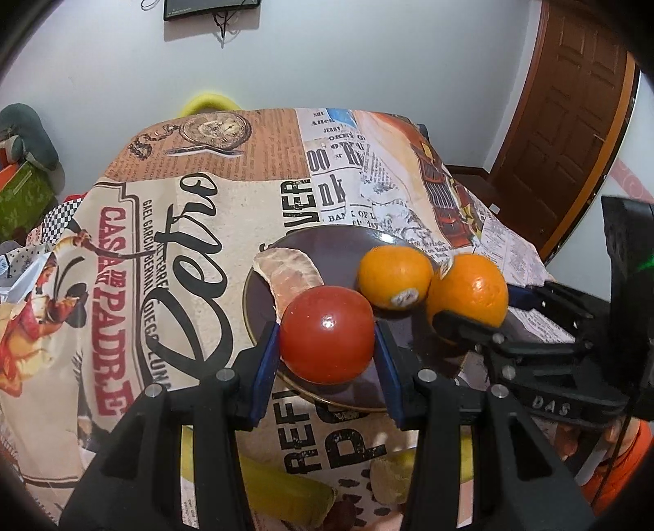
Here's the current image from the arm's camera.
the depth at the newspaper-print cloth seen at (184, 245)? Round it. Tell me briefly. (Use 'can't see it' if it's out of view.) Roughly 0.22 m from the viewpoint.
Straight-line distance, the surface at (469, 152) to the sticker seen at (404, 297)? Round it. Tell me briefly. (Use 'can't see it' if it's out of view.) roughly 2.02 m
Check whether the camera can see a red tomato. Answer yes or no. Yes.
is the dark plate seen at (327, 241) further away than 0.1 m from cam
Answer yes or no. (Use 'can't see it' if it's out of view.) Yes.
